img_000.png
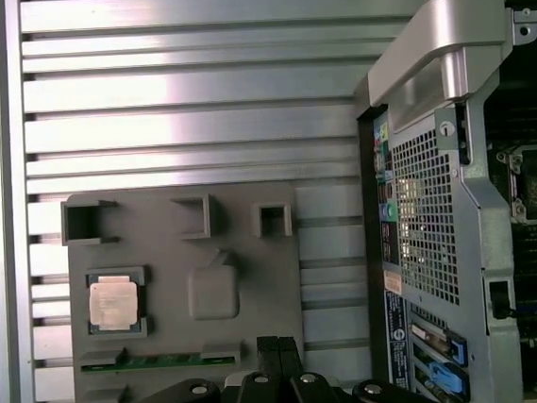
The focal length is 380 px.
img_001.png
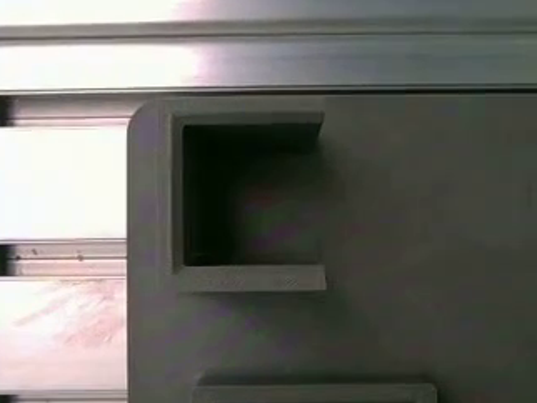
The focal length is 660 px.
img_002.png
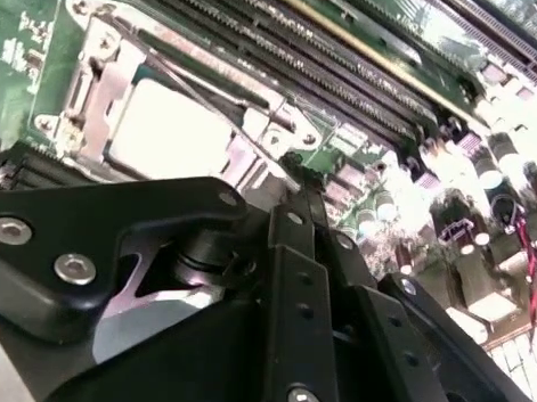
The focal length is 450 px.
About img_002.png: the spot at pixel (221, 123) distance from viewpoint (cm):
17
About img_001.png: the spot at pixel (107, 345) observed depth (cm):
17
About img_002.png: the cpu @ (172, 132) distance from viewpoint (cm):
17
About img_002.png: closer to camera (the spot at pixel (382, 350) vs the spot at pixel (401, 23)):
spot at pixel (382, 350)
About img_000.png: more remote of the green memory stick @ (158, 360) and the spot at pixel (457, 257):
green memory stick @ (158, 360)
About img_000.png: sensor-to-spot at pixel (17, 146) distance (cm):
35
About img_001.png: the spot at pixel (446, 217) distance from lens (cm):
17
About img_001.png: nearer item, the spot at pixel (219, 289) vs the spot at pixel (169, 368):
spot at pixel (219, 289)
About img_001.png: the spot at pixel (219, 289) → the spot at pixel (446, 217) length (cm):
7
